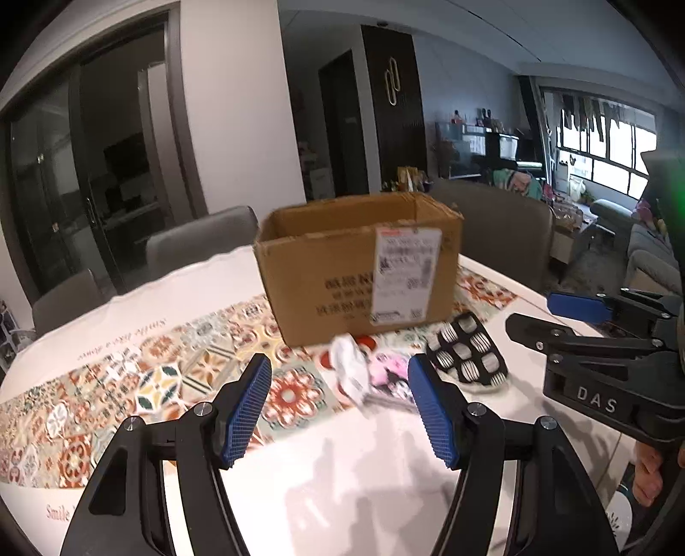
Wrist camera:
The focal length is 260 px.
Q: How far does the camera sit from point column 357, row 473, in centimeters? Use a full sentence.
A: The distance from the camera to point column 357, row 473 is 19.2 centimeters.
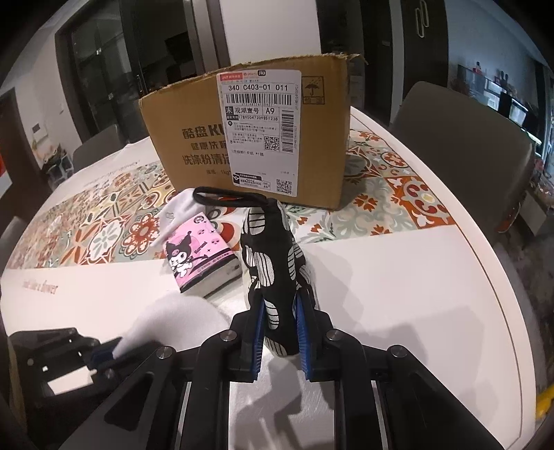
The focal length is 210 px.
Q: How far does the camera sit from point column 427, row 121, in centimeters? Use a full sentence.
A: The distance from the camera to point column 427, row 121 is 31.2 centimeters.
